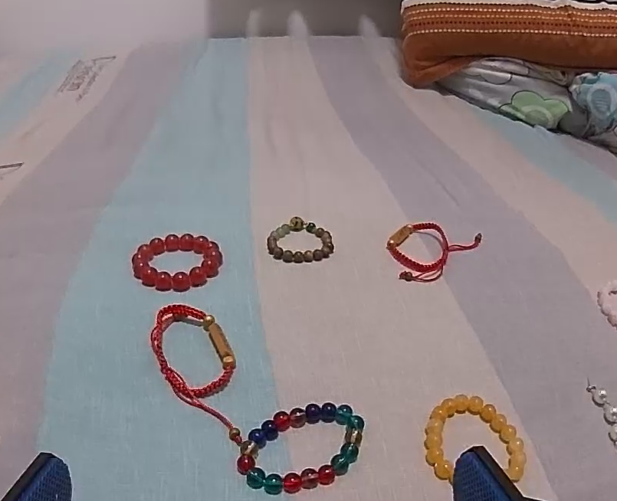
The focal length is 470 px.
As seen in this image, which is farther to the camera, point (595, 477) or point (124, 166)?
point (124, 166)

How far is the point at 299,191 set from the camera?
0.495m

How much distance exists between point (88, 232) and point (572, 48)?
2.934ft

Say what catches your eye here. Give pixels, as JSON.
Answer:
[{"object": "olive bead bracelet", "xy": [300, 240]}, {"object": "red bead bracelet", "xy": [178, 261]}, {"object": "red cord bracelet", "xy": [423, 252]}, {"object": "multicolour bead bracelet", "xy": [302, 451]}]

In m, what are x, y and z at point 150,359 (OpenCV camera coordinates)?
(-0.101, 0.068, 0.284)

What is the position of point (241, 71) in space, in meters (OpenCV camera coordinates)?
(-0.135, -0.388, 0.958)

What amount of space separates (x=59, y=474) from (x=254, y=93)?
82.4cm

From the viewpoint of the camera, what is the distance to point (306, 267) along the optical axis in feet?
1.224

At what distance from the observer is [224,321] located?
1.044 feet

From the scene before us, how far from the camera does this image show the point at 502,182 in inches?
22.58

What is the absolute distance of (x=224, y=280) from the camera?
356 millimetres

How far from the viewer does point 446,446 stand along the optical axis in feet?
0.808

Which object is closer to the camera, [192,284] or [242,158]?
[192,284]

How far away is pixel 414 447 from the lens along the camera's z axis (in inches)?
9.64

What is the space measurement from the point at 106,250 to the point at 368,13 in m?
1.154

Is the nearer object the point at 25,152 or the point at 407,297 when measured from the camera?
the point at 407,297

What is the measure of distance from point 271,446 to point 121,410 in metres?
0.092

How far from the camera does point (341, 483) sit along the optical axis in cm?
22.4
